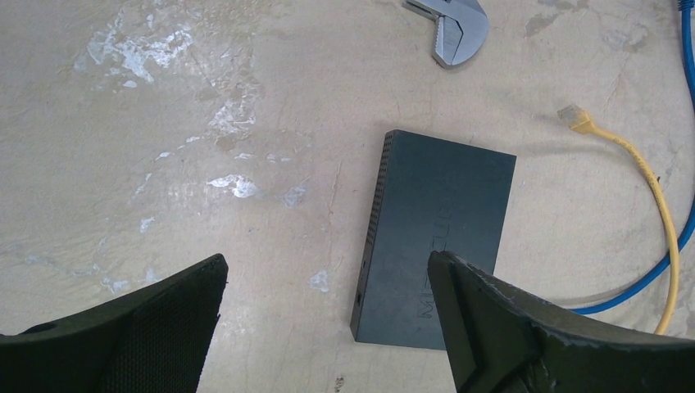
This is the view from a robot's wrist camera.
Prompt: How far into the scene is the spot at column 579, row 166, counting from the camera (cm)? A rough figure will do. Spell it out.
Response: thirty-one centimetres

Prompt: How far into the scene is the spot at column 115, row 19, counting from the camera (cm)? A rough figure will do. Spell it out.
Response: twenty-four centimetres

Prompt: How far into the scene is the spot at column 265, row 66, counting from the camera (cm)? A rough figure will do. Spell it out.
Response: twenty-six centimetres

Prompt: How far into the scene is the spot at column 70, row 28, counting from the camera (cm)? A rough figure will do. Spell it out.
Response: twenty-three centimetres

